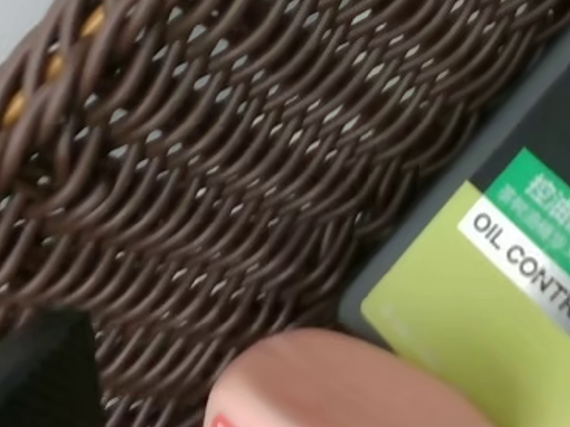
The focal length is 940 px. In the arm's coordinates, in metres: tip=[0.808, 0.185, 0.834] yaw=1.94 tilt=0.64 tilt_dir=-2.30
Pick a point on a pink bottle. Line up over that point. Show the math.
Pink bottle: pixel (354, 410)
Going straight down, the gripper lands at: (480, 313)
Gap right in the picture: about -0.016 m
Gap up in the picture: about -0.013 m
Picture right, in the arm's axes = (cos(yaw), sin(yaw)) = (cos(1.94), sin(1.94)) = (-0.361, 0.933)
Picture up, in the arm's axes = (-sin(yaw), cos(yaw)) = (-0.933, -0.361)
Move = gap right * picture right + gap up * picture up = -0.016 * (-0.361, 0.933) + (-0.013) * (-0.933, -0.361) = (0.018, -0.010) m
Goal = tip + move = (0.808, 0.185) + (0.018, -0.010) = (0.826, 0.175) m
Length of the move = sqrt(0.018^2 + (-0.010)^2) = 0.021 m
Lined up before the move (within 0.02 m)? 0.021 >= 0.02, so no
